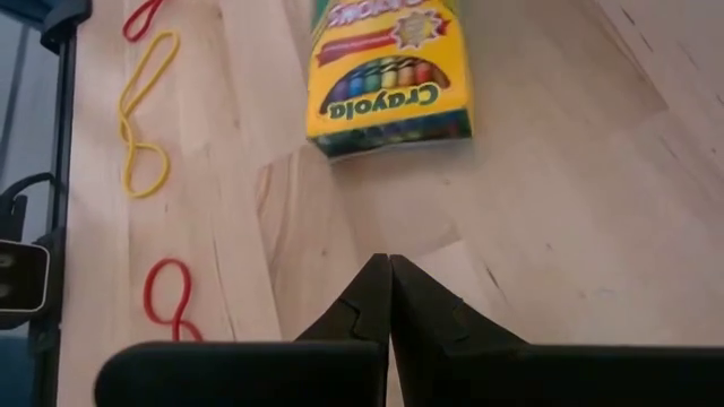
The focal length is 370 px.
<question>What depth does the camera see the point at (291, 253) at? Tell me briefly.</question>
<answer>From the viewpoint of this photo, the point at (291, 253) is 7.1 inches away.</answer>
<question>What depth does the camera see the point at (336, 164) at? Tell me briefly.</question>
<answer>From the viewpoint of this photo, the point at (336, 164) is 7.3 inches away.</answer>
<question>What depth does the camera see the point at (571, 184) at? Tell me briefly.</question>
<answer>From the viewpoint of this photo, the point at (571, 184) is 5.7 inches away.</answer>
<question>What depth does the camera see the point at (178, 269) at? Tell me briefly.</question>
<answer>From the viewpoint of this photo, the point at (178, 269) is 7.9 inches away.</answer>
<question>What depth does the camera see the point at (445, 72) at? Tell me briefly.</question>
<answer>From the viewpoint of this photo, the point at (445, 72) is 5.9 inches away.</answer>
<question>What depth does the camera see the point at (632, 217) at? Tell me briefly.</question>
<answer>From the viewpoint of this photo, the point at (632, 217) is 5.2 inches away.</answer>
